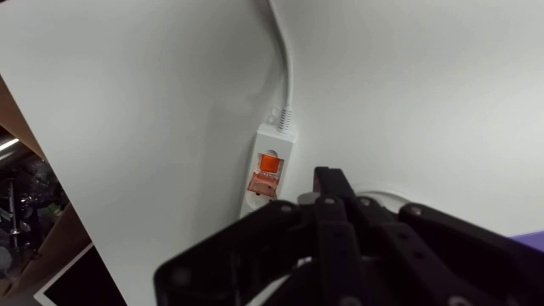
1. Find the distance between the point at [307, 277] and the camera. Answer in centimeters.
~8.8 cm.
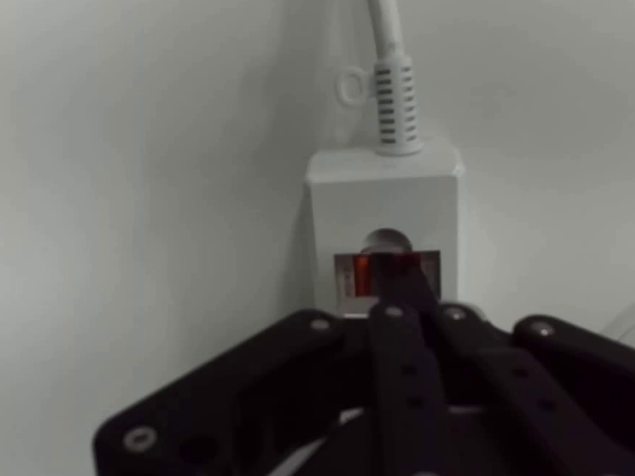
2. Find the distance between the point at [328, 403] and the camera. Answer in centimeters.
~12.5 cm.
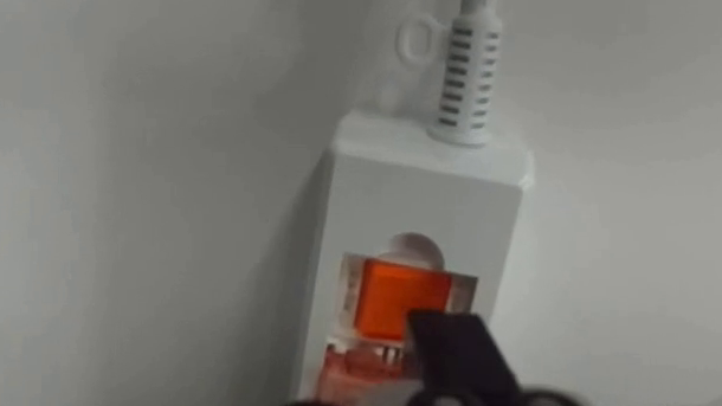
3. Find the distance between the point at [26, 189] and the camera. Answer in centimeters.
~25.6 cm.
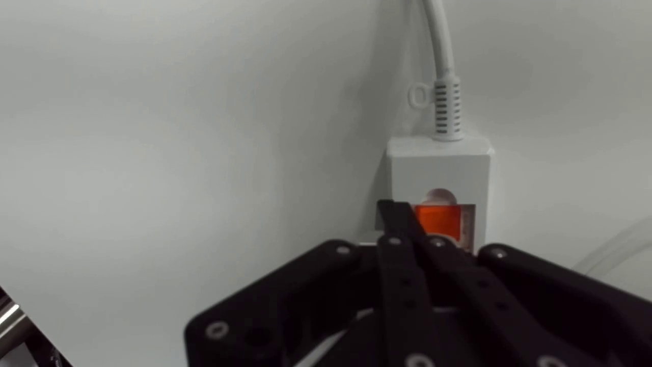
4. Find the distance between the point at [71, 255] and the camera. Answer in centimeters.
~28.4 cm.
